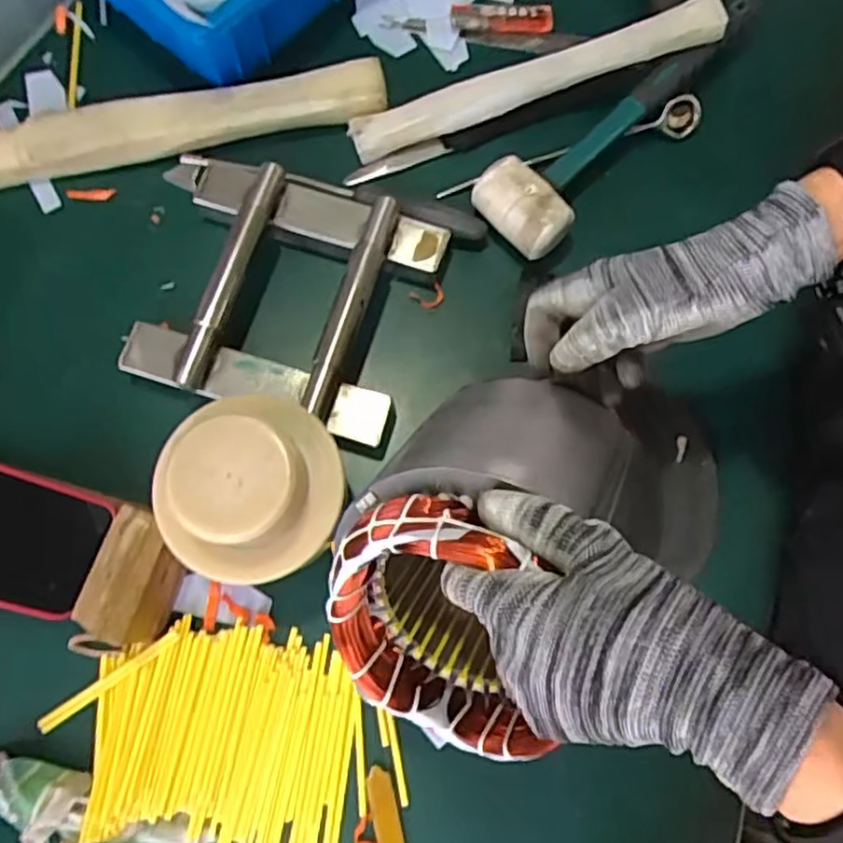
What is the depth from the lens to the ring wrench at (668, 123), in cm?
55.3
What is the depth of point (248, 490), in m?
0.37
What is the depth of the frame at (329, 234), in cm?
50.6
